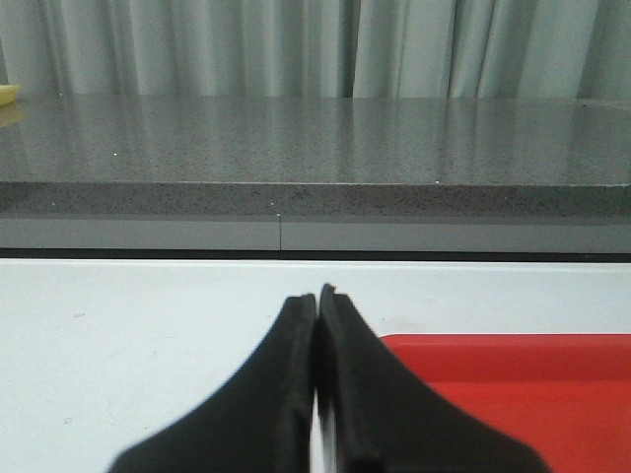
What's the spatial distance between pixel (385,232) and pixel (533,285) (cm)? 16.9 cm
The red tray seen at (513,378) and pixel (552,380): distance (cm)? 3.1 cm
Estimate the camera's range to the red tray seen at (513,378). In cm, please. 37.8 cm
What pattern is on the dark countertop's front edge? fine grey speckles
Tell me how much more distant pixel (134,89) is than pixel (533,285). In cm, please. 62.0 cm
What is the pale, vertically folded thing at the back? It looks like a curtain hanging in folds.
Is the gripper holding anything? No, the gripper doesn't appear to be holding anything.
